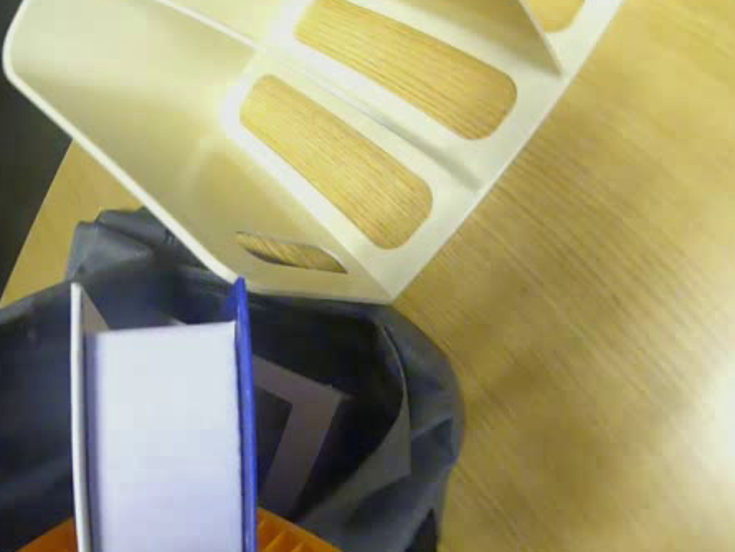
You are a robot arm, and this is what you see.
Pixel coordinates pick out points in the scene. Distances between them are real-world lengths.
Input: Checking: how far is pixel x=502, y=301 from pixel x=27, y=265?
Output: 60.4 cm
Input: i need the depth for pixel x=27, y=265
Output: 59.5 cm
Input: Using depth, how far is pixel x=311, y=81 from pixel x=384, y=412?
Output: 25.0 cm
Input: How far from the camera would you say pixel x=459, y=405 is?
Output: 27.1 cm
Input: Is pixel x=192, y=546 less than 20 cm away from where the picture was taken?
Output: yes
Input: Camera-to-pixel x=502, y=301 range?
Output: 27.9 cm
